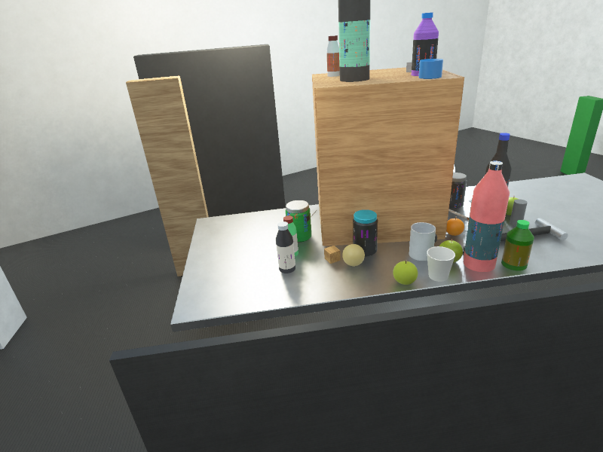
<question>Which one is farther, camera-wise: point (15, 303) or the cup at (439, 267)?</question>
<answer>Point (15, 303).</answer>
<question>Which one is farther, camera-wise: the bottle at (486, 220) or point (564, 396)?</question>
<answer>The bottle at (486, 220).</answer>
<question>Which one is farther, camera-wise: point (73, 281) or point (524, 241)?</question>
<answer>Point (73, 281).</answer>
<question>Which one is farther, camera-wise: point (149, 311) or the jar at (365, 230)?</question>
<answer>Point (149, 311).</answer>
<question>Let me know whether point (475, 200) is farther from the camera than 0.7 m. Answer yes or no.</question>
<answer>Yes.</answer>
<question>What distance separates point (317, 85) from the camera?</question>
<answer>Approximately 1.105 m.</answer>
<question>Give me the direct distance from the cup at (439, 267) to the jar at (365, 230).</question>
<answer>Approximately 0.238 m.</answer>
